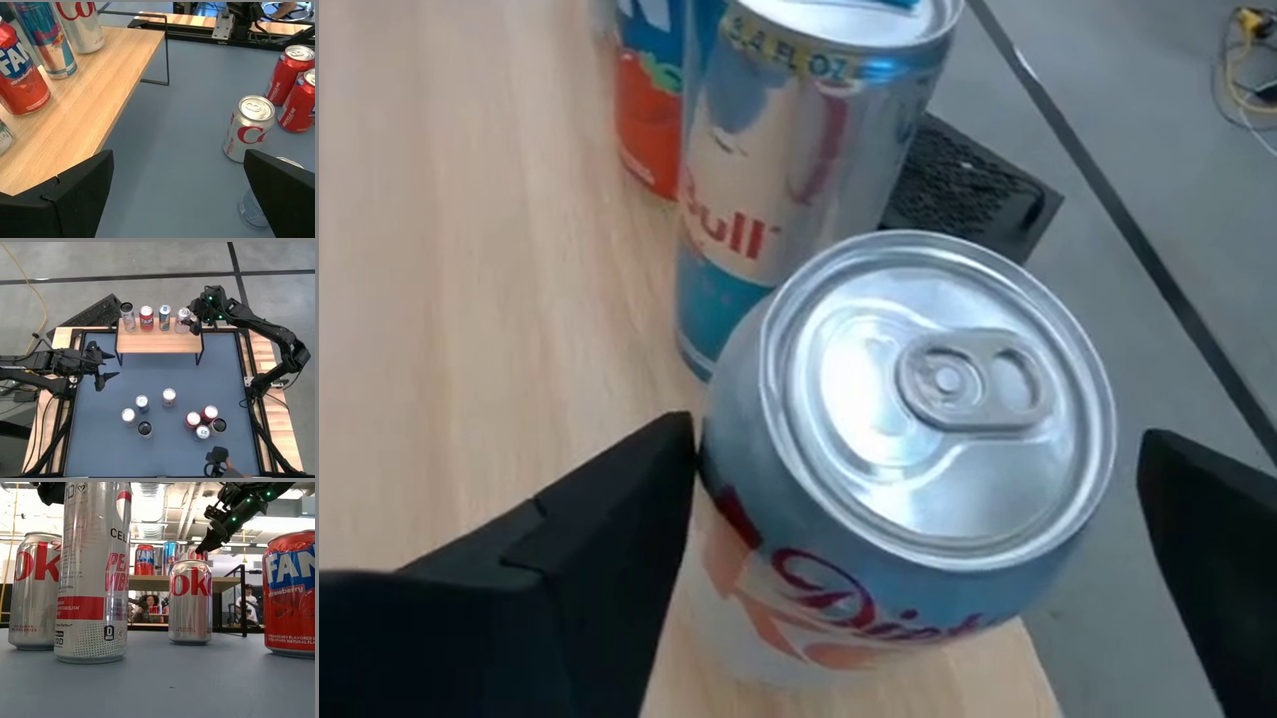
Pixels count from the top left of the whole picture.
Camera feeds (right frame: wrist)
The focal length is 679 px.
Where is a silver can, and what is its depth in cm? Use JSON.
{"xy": [900, 468], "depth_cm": 8.5}
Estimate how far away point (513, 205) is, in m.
0.236
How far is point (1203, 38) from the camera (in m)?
2.558
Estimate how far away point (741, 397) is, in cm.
8.9
